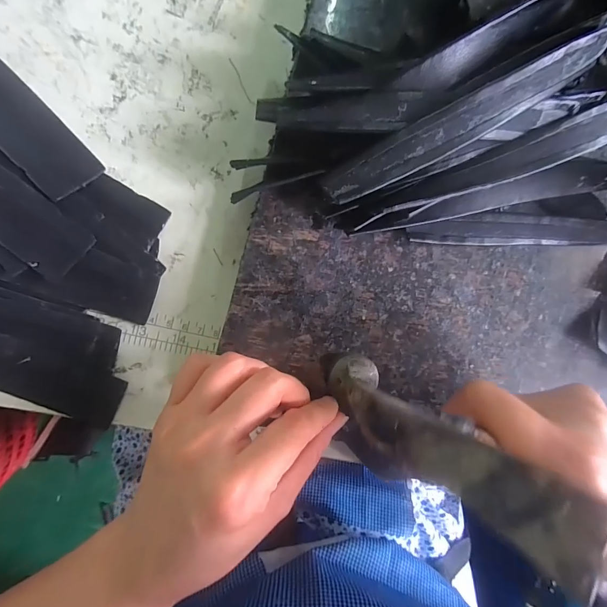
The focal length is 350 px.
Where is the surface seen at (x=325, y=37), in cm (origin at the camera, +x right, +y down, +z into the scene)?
(1.3, -15.1, 19.8)

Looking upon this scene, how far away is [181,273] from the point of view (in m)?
0.23

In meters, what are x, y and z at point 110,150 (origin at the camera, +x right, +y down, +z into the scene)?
(-0.119, -0.095, 0.222)

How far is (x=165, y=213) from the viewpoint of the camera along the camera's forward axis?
0.23m

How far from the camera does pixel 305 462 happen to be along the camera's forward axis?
19.8 cm

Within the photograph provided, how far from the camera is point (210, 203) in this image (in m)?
0.23

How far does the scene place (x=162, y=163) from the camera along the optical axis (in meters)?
0.23

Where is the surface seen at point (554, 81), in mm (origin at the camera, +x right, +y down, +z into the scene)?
(137, -121, 186)

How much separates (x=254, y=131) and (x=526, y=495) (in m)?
0.24

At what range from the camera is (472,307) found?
23.6 cm

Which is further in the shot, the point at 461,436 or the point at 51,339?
the point at 51,339

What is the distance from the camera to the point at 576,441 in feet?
0.47

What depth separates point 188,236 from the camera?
23.1cm

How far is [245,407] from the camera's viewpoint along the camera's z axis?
0.17 metres

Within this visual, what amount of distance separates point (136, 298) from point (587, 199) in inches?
11.82

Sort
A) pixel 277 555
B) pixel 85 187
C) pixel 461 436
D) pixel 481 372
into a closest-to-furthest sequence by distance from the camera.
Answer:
pixel 461 436
pixel 85 187
pixel 481 372
pixel 277 555

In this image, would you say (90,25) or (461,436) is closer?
(461,436)

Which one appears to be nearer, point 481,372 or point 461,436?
point 461,436

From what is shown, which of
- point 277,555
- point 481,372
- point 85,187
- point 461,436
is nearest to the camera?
point 461,436

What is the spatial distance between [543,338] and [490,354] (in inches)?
1.66

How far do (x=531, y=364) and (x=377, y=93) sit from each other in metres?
0.21

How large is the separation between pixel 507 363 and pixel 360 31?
0.779 ft

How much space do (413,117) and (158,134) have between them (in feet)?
0.51
